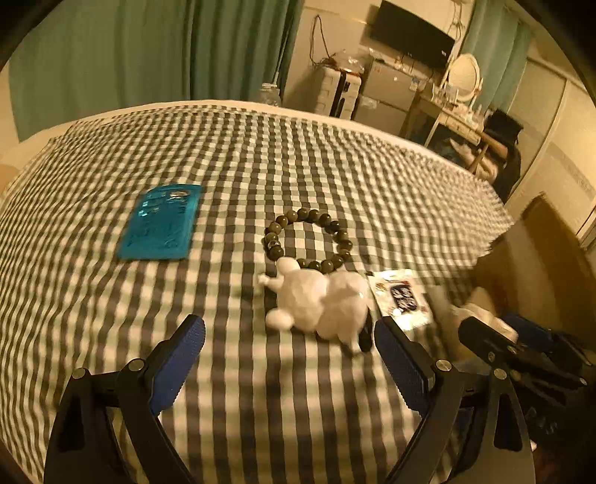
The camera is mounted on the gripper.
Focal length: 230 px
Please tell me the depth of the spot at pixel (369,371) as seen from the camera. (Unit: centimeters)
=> Roughly 15.5 cm from the viewpoint.
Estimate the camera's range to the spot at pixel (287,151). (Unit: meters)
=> Its depth is about 0.300 m.
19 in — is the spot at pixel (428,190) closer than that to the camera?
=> Yes
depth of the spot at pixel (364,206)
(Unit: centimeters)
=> It's about 25.9 cm away.
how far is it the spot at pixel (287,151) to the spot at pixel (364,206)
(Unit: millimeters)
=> Approximately 132 mm.
